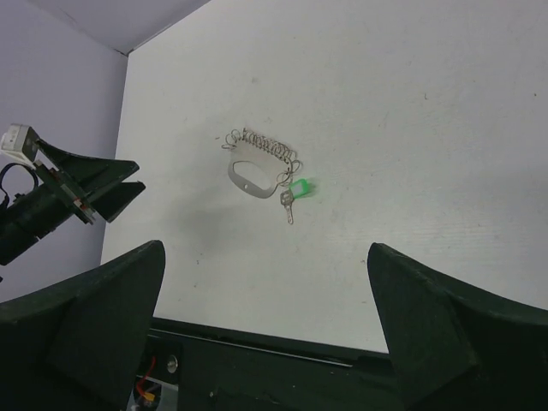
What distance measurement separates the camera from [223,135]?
644 millimetres

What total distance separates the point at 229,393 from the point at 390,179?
0.40 meters

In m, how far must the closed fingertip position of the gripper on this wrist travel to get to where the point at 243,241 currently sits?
0.42

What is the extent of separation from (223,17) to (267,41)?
0.17 metres

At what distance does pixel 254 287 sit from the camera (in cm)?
52.9

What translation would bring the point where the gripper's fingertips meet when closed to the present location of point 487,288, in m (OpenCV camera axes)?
(0.227, 0.069, 0.197)

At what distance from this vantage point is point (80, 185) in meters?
0.42

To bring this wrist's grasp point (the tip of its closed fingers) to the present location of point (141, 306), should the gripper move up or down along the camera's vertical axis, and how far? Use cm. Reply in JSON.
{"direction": "down", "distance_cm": 1.8}

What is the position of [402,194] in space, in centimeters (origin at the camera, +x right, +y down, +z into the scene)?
(16.2, -1.2, 41.8)

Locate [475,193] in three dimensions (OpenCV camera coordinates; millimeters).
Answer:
(225, -11, 369)

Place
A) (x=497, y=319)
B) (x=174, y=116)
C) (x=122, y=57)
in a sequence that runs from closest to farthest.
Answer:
(x=497, y=319), (x=174, y=116), (x=122, y=57)

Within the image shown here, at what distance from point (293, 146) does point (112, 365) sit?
46.6 cm

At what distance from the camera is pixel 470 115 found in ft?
1.27

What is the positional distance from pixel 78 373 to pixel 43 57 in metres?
0.98

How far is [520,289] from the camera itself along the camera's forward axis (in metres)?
0.33

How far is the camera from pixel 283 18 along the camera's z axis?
1.993 ft

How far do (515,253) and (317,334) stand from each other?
25.1 centimetres

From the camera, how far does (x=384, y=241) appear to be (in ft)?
1.38

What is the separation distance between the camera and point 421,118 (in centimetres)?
42.1

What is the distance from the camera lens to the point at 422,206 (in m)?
0.40

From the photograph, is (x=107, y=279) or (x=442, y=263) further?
(x=442, y=263)

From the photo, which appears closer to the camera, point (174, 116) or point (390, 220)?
point (390, 220)

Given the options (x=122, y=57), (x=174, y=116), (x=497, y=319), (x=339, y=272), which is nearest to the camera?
(x=497, y=319)

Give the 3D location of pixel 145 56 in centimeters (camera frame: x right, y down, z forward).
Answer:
(-33.7, -39.4, 89.4)

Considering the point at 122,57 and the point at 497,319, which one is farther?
the point at 122,57

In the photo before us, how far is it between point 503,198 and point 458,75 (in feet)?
0.52

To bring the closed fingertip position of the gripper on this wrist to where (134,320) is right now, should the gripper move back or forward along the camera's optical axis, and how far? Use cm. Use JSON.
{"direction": "back", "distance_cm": 3.5}
